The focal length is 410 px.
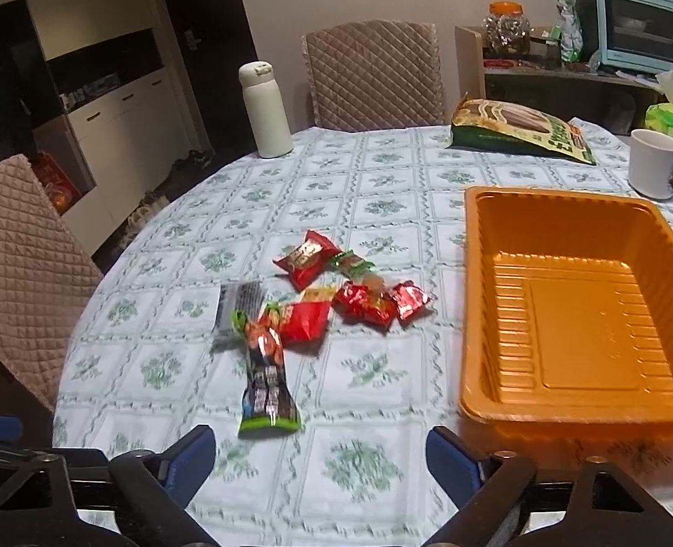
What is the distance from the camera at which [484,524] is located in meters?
0.059

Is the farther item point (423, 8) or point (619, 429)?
point (423, 8)

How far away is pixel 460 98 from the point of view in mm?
1448

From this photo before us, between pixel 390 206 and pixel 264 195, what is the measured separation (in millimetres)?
208

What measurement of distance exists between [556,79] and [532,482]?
5.418 feet

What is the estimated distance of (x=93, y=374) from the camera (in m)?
0.374

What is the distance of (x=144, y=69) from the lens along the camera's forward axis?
8.512ft

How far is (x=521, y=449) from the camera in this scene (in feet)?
0.791

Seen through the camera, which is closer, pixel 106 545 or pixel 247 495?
pixel 106 545

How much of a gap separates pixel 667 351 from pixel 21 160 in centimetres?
126.9

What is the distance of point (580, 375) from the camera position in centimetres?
27.8

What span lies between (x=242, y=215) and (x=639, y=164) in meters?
0.578

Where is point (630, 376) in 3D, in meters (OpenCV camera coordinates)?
(0.233, 0.072, 0.264)

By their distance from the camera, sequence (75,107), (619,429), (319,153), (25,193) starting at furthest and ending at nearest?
(75,107), (25,193), (319,153), (619,429)

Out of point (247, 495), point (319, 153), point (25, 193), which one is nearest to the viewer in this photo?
point (247, 495)

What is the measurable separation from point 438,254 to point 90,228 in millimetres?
2251

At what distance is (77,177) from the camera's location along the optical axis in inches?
79.78

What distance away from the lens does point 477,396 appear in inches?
8.46

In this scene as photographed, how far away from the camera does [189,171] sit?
9.567 feet

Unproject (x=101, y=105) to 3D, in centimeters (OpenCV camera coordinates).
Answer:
(-140.5, -108.4, 212.6)

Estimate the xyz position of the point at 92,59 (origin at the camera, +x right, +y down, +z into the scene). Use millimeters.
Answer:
(-1519, -1440, 2101)

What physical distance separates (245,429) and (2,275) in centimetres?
87.8

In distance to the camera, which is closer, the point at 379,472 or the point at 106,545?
the point at 106,545
